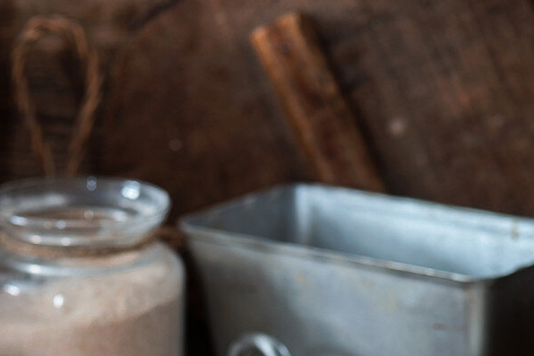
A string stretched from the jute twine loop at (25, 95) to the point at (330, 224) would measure 9 inches.
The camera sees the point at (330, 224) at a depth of 43 inches.
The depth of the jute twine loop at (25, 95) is 44 inches.
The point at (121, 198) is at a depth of 39 inches.
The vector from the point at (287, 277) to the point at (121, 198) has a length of 5 inches.
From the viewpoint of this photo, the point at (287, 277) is 38 inches away.
